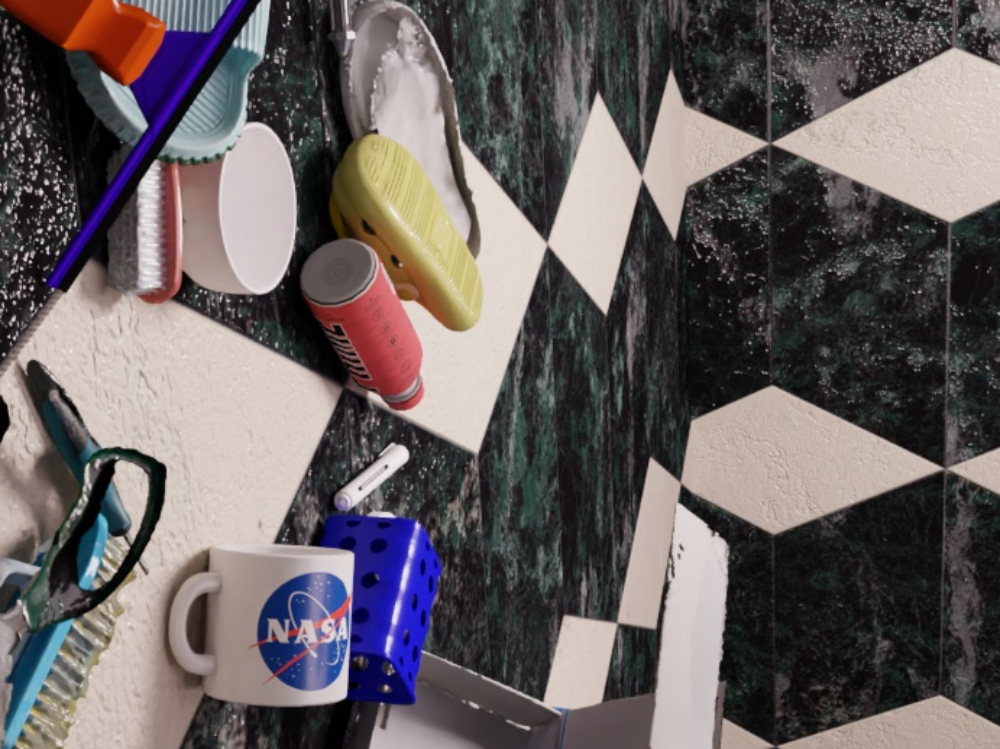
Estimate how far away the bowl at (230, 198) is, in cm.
80.6
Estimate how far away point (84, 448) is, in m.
0.690
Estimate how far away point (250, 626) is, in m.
0.788
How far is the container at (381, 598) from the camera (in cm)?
99.4
